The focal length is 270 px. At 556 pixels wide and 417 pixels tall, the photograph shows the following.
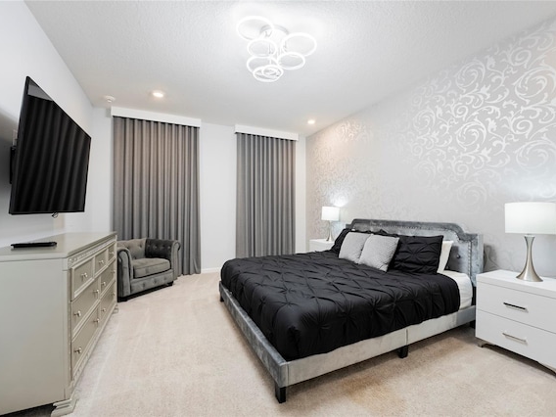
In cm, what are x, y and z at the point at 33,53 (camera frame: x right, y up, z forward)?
(-207, 132, 233)

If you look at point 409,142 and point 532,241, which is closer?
point 532,241

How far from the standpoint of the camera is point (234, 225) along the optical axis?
5280 mm

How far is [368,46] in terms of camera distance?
2588mm

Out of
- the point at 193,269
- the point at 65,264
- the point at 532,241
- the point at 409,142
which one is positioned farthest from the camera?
the point at 193,269

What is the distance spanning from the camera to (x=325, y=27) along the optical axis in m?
2.35

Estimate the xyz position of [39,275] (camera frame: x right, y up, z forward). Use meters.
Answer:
(-1.34, -0.38, 1.55)

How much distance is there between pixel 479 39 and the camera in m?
2.50

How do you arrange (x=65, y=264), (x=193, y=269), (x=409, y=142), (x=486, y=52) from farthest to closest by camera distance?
1. (x=193, y=269)
2. (x=409, y=142)
3. (x=486, y=52)
4. (x=65, y=264)

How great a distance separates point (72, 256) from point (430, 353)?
2753 mm

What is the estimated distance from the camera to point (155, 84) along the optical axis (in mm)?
3460

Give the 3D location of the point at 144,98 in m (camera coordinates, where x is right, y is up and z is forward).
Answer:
(-1.93, 1.60, 3.91)

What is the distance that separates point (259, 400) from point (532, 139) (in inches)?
122

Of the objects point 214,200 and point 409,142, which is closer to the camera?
point 409,142

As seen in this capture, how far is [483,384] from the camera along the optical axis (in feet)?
5.87

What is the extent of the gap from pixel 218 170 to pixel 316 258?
2.75 meters

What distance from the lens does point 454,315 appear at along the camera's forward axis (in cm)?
243

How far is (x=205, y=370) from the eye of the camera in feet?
6.55

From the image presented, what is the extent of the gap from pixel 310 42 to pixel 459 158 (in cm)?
202

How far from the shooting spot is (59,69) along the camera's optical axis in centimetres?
285

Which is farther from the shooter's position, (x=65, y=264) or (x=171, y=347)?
(x=171, y=347)

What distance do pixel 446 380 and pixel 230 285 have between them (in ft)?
6.74

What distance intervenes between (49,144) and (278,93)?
2622 millimetres
